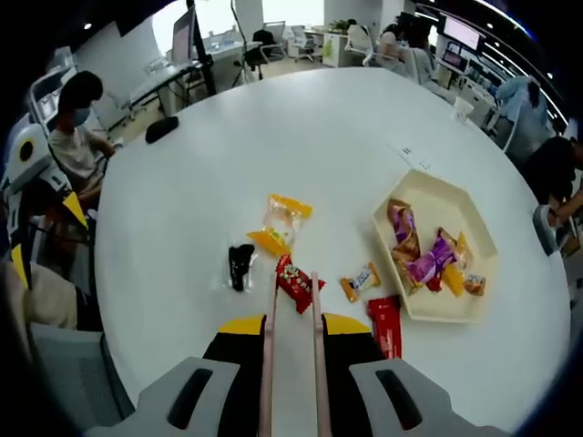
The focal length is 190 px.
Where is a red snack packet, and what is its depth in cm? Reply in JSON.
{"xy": [296, 282], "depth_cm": 14.9}
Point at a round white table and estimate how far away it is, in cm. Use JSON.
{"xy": [228, 165], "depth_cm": 27.9}
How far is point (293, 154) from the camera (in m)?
0.286
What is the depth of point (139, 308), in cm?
17.1
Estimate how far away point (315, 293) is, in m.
0.125
